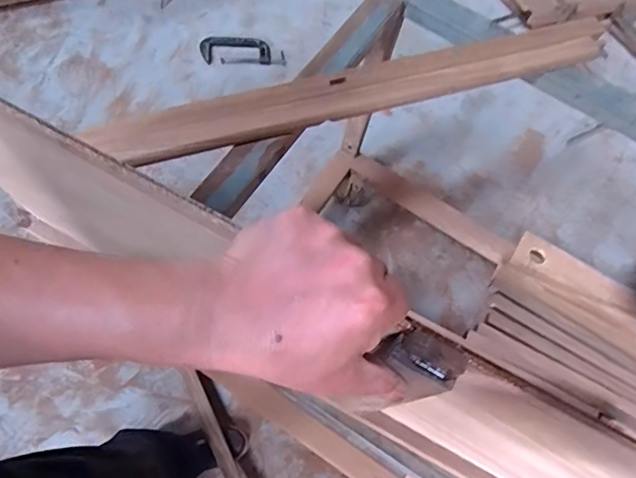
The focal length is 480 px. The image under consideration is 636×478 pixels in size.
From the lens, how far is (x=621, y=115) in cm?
76.7

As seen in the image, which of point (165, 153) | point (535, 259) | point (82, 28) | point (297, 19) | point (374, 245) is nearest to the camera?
point (165, 153)

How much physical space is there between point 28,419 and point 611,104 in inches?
54.16

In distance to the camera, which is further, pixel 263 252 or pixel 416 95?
pixel 416 95

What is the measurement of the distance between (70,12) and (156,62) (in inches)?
14.16

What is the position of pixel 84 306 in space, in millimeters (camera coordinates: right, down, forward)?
(-115, 33, 237)

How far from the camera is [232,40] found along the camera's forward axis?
5.504 feet

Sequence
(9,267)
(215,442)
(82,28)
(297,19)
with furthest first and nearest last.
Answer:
(297,19), (82,28), (215,442), (9,267)

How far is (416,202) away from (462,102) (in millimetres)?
562

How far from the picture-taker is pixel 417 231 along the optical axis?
146.4 centimetres

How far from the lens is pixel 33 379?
1166 mm

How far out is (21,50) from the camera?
1.54 metres

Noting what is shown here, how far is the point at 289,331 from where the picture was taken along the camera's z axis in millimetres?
235

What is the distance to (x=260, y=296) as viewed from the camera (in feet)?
0.79

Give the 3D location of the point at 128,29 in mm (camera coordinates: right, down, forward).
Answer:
(-656, -724, 1669)

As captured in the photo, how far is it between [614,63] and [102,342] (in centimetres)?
216.9

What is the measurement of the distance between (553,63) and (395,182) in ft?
1.91

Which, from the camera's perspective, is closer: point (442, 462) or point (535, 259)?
point (442, 462)

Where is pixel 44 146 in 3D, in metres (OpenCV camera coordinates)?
(-0.182, -0.061, 0.322)

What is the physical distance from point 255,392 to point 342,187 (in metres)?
0.61

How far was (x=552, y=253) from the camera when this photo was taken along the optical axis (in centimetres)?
124.1

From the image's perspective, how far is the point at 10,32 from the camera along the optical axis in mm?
1630

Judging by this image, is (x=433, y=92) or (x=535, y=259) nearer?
(x=433, y=92)
